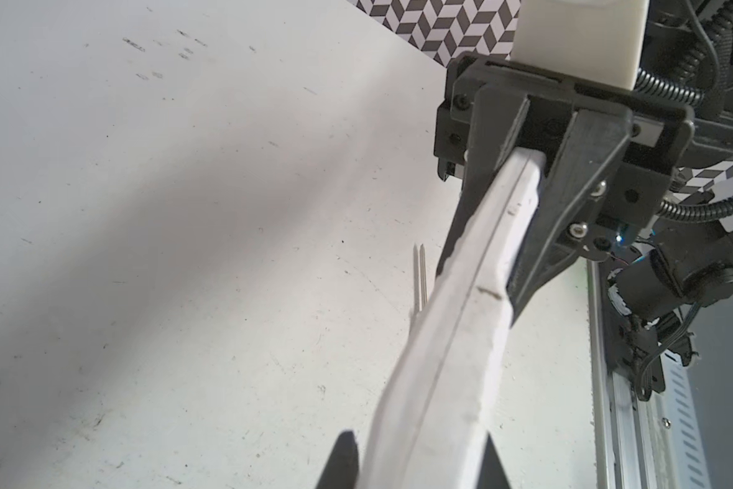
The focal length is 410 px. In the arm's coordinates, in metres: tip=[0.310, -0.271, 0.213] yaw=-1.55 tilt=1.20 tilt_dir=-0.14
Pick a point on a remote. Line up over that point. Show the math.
Remote: pixel (448, 358)
Going straight down, the gripper lands at: (391, 460)
Offset right in the picture: about -0.005 m (measured in the arm's xy plane; from this camera angle, the point appears right of the landing spot)
Offset up in the picture: about 0.006 m
Picture right, in the arm's axes = (cos(yaw), sin(yaw)) = (cos(-1.55), sin(-1.55)) = (0.021, -1.000)
Picture up, in the arm's axes = (-sin(yaw), cos(yaw)) = (1.000, 0.021)
Move = offset right * picture right + offset up * picture up = -0.005 * (0.021, -1.000) + 0.006 * (1.000, 0.021) = (0.006, 0.005) m
Target = tip + move = (0.310, -0.271) + (0.006, 0.005) = (0.316, -0.266) m
Length of the move = sqrt(0.006^2 + 0.005^2) = 0.008 m
Lined up to begin with (within 0.02 m)? 0.008 < 0.02, so yes
